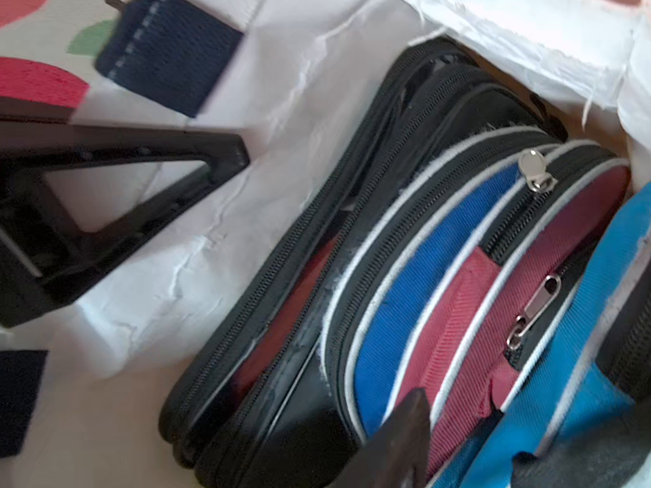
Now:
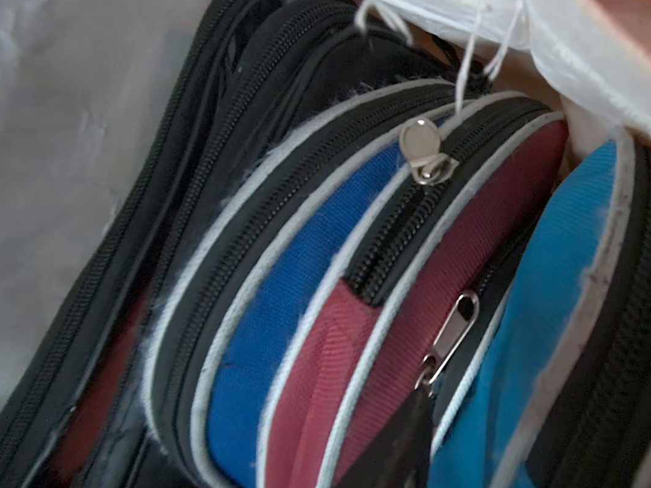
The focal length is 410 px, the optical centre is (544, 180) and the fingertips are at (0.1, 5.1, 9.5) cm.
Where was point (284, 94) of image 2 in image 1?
[437, 126]
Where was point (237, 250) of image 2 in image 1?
[406, 223]
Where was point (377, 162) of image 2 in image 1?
[501, 176]
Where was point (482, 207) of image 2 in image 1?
[570, 215]
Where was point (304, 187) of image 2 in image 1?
[451, 187]
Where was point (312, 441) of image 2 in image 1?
[440, 358]
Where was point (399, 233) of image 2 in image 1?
[517, 221]
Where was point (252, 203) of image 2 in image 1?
[418, 193]
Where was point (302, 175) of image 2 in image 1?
[450, 180]
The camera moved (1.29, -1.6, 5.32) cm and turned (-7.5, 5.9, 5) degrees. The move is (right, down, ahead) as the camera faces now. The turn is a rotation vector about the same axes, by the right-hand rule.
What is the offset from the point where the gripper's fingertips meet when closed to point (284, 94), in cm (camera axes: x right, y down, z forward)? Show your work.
Same point in image 1: (437, 126)
Lens distortion: small
With the camera's turn undone = (437, 126) rotated by (7.5, -5.9, -5) degrees = (380, 79)
Parallax in x = 380 - 284 = 96 px
Pixels from centre = 380 - 544 = -164 px
Depth = (focal length * move right - pixels from centre * move ahead) / parallax = (410 * 1.29 - (-164) * 5.32) / 96 = (528.9 - (-872.48)) / 96 = 1401.38 / 96 = 14.6 cm
Right of the camera ~ -9.3 cm
Down from the camera ~ -2.9 cm
Offset = (right, down, depth) - fingertips = (-9.3, -2.9, 14.6) - (0.1, 5.1, 9.5) = (-9.4, -8.0, 5.1) cm
Between the fingers? no
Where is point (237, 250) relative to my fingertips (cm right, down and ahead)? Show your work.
Same point in image 1: (406, 223)
Lens distortion: small
With the camera's turn undone = (406, 223) rotated by (7.5, -5.9, -5) degrees = (360, 184)
Parallax in x = 360 - 237 = 123 px
Pixels from centre = 360 - 544 = -184 px
Depth = (focal length * move right - pixels from centre * move ahead) / parallax = (410 * 1.29 - (-184) * 5.32) / 123 = (528.9 - (-978.88)) / 123 = 1507.78 / 123 = 12.3 cm
Right of the camera = (x - centre x) * depth / focal length = (237 - 544) * 12.3 / 410 = -9.2 cm
Down from the camera = (y - centre y) * depth / focal length = (250 - 180) * 12.3 / 410 = 2.1 cm
Offset = (right, down, depth) - fingertips = (-9.2, 2.1, 12.3) - (0.1, 5.1, 9.5) = (-9.3, -3.0, 2.8) cm
Between the fingers? no
